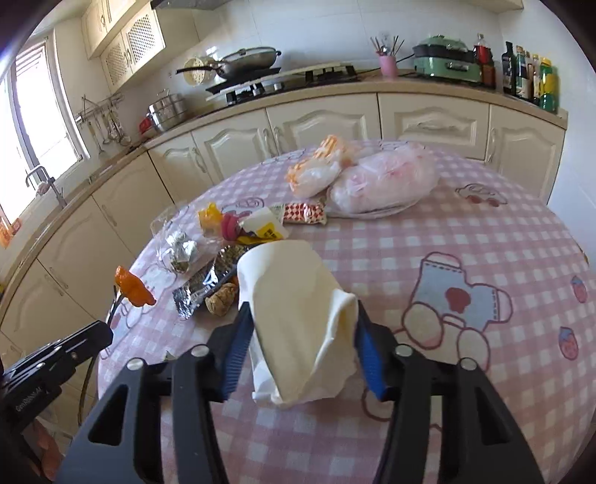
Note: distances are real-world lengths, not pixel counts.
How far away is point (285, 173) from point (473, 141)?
2.372 ft

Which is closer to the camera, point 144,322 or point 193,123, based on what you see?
point 144,322

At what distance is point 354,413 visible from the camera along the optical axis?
4.04 inches

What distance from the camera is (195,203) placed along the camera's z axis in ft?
1.121

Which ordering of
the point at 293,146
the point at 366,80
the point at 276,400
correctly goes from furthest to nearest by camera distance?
the point at 293,146, the point at 366,80, the point at 276,400

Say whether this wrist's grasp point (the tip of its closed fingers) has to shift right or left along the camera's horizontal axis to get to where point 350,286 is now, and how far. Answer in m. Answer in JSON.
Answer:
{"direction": "right", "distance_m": 0.037}

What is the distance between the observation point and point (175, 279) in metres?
0.221

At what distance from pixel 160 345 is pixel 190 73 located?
1760 millimetres

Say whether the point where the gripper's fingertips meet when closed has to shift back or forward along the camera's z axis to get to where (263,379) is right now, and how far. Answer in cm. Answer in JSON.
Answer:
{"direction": "back", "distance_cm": 3.4}

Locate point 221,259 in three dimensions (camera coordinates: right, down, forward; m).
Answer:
(-0.073, 0.010, 0.204)

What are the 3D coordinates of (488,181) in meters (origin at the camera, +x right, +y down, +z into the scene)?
(0.251, -0.090, 0.219)

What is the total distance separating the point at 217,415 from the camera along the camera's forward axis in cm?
11.4

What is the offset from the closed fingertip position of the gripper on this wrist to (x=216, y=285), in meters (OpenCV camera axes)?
(-0.072, -0.006, 0.054)

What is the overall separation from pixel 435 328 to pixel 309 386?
0.092 metres

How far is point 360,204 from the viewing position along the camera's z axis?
8.21 inches

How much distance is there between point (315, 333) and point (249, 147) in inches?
37.12

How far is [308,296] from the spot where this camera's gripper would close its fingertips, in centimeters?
2.1

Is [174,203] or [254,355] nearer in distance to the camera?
[254,355]

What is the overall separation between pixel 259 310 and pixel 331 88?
2.541ft

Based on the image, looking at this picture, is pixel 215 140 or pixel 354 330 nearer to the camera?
pixel 354 330

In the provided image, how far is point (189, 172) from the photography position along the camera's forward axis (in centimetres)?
108.2

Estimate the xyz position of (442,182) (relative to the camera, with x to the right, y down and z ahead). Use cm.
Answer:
(17.8, -8.4, 23.8)

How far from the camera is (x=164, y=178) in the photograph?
1168mm

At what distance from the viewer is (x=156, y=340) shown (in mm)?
166

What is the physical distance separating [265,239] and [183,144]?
1050 millimetres

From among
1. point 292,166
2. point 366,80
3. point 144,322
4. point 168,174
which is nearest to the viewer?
point 144,322

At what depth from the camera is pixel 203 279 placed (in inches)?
7.87
